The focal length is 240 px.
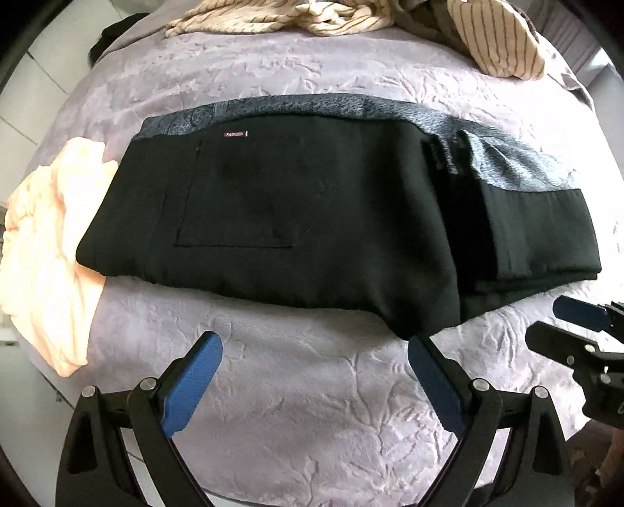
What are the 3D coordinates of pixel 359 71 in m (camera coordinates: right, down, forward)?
(0.053, -0.226, 0.208)

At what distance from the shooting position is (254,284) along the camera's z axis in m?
0.153

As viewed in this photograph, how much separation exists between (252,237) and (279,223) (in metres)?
0.021

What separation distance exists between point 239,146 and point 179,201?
6.7 centimetres

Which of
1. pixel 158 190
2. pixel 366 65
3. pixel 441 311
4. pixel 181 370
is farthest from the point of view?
pixel 366 65

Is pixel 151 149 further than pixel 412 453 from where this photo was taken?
Yes

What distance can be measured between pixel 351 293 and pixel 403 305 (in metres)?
0.034

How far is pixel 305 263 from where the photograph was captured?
0.516 ft

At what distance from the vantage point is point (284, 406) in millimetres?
156

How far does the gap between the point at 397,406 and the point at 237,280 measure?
0.486 feet

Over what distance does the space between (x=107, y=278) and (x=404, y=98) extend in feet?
1.190

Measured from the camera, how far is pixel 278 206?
0.552ft

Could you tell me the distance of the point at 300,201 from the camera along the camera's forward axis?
0.169 metres

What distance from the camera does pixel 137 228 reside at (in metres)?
0.160

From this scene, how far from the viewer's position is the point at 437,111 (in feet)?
0.603

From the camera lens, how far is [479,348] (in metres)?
0.152

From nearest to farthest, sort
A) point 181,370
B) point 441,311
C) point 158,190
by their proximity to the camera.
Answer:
point 181,370, point 441,311, point 158,190

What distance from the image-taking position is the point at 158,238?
0.160 meters

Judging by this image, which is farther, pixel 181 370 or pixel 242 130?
pixel 242 130

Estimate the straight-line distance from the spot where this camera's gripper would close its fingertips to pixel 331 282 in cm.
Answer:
3.4

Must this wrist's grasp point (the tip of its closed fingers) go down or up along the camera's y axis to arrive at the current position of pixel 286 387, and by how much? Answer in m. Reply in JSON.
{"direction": "down", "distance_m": 0.053}

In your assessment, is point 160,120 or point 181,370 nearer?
point 181,370

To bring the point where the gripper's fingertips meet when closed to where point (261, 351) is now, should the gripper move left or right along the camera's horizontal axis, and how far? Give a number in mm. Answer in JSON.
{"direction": "left", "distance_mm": 38}

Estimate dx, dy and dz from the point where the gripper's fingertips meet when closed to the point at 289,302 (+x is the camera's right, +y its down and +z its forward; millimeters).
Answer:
(-15, -12, 22)

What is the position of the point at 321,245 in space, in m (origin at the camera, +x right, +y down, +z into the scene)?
(0.005, -0.014, 0.161)

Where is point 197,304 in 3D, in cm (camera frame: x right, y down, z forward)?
(-9.0, 3.0, 17.0)

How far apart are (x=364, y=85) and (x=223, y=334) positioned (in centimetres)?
27.8
